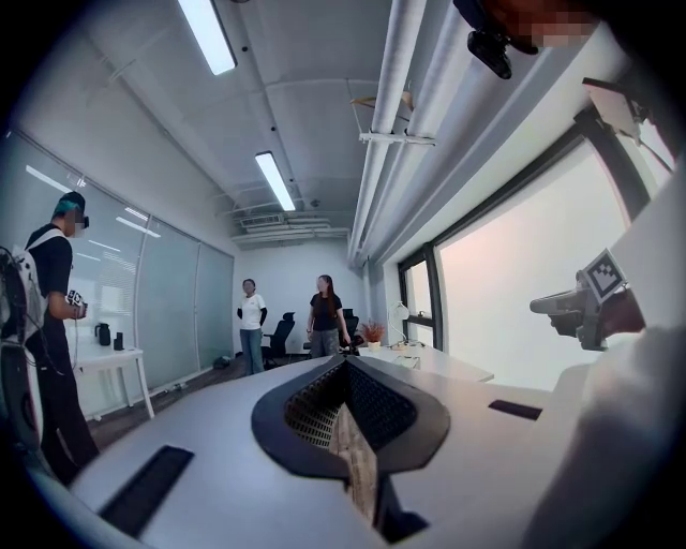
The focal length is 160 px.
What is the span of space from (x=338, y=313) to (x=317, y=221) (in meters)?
2.213

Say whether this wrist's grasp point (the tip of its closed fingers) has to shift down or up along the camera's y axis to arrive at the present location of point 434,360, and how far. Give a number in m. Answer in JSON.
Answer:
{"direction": "down", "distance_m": 0.495}

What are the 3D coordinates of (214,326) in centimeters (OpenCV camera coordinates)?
(-257.4, 97.7, 266.7)

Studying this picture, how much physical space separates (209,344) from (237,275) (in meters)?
1.725

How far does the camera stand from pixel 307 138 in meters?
1.720

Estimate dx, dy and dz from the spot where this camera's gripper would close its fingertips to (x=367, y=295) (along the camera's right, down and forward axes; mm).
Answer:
(449, 302, 3079)

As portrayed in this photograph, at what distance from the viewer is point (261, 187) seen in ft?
8.132

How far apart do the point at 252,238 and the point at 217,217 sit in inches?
35.57

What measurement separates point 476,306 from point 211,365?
161.32 inches

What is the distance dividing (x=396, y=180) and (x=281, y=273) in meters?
3.249

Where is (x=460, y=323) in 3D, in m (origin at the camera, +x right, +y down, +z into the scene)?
(1.091, 0.430, 1.307)

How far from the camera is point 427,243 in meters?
1.698

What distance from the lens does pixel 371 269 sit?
3.394m

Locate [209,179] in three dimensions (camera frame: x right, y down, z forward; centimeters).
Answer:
(-268.1, -195.9, 239.1)

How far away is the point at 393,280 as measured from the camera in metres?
2.596

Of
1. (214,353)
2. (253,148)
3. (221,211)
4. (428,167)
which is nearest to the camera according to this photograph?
(428,167)

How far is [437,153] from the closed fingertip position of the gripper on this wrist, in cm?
124.9

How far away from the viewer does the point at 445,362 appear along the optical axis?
0.857m

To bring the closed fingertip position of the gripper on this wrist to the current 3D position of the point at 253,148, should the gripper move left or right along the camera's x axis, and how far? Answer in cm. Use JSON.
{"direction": "left", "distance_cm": 136.3}

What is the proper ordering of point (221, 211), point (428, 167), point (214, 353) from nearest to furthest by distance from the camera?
point (428, 167) → point (214, 353) → point (221, 211)

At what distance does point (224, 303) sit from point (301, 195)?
110.28 inches

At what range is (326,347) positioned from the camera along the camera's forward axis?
1974mm

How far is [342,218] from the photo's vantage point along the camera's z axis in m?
3.559

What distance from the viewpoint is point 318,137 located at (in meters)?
1.730

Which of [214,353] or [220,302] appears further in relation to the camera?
[220,302]

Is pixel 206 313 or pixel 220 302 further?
pixel 220 302

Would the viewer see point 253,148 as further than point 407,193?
Yes
